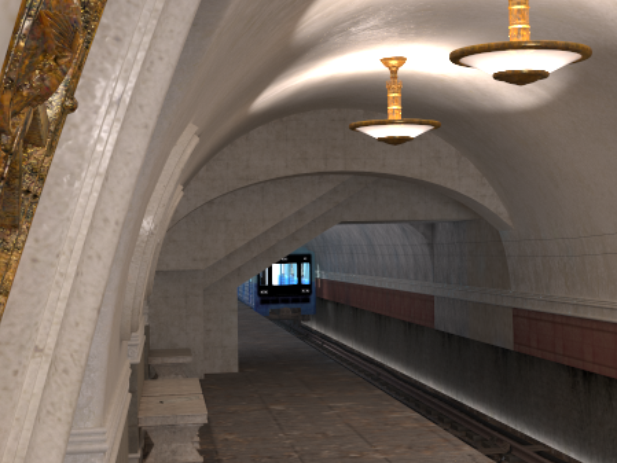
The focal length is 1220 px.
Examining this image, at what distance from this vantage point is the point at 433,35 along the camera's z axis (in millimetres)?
11805

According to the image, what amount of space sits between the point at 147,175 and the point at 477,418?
54.0 ft

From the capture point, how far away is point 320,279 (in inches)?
1701

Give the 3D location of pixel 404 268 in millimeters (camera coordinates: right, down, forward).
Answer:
(2188, 839, 27698)

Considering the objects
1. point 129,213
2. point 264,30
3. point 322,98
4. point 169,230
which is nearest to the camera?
point 129,213

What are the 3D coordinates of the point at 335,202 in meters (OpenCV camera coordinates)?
(0.45, -0.47, 19.57)

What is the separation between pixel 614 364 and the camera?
578 inches

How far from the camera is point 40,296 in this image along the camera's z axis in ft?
4.05

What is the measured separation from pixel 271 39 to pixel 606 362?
856cm

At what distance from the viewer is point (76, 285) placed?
1295mm

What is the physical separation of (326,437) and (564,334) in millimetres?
5066

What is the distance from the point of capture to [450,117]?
1649 centimetres

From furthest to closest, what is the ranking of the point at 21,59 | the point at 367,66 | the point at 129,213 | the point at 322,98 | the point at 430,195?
the point at 430,195 → the point at 322,98 → the point at 367,66 → the point at 129,213 → the point at 21,59

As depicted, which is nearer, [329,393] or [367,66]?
[367,66]

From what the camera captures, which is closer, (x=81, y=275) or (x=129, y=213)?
(x=81, y=275)

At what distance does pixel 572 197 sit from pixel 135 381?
6487 millimetres

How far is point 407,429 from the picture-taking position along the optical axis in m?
13.2

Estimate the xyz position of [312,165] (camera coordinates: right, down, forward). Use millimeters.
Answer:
(65, -968, 17880)

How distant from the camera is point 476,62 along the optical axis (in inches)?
328

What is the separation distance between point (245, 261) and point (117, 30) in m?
18.1

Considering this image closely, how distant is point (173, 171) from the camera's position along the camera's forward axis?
635cm

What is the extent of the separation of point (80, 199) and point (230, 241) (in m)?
17.4

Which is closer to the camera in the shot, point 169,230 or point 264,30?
point 264,30
